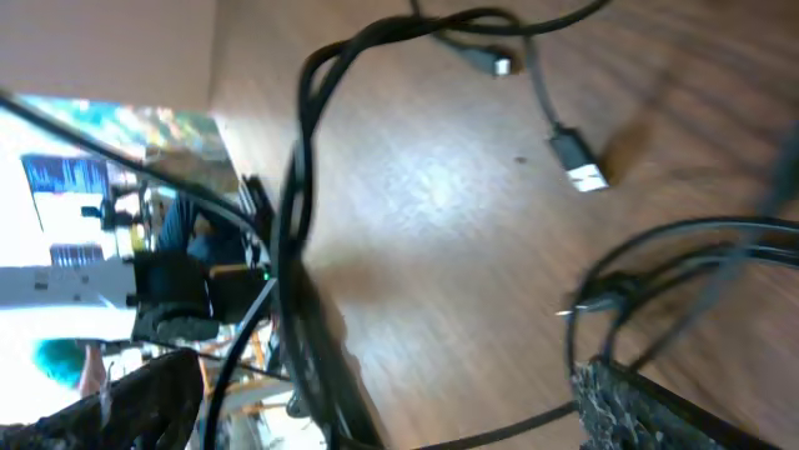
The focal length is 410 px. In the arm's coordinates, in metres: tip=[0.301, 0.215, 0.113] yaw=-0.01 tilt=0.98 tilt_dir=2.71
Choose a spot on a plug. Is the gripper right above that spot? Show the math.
Plug: pixel (569, 145)
Going straight down, the gripper lands at: (638, 294)
Error right in the image: about -0.030 m
Error up in the image: about 0.064 m
Image right, in the arm's axes = (cos(yaw), sin(yaw)) = (cos(-0.01), sin(-0.01)) = (1.000, -0.010)
Image up, in the arm's axes = (-sin(yaw), cos(yaw)) = (0.010, 1.000)
Move = error right * image right + error up * image up = -0.030 * (1.000, -0.010) + 0.064 * (0.010, 1.000) = (-0.029, 0.064) m
New position = tip + move = (0.301, 0.215) + (-0.029, 0.064) = (0.272, 0.279) m
Distance to move = sqrt((-0.029)^2 + 0.064^2) = 0.070 m
Lined up (within 0.02 m)? 0.070 >= 0.02, so no
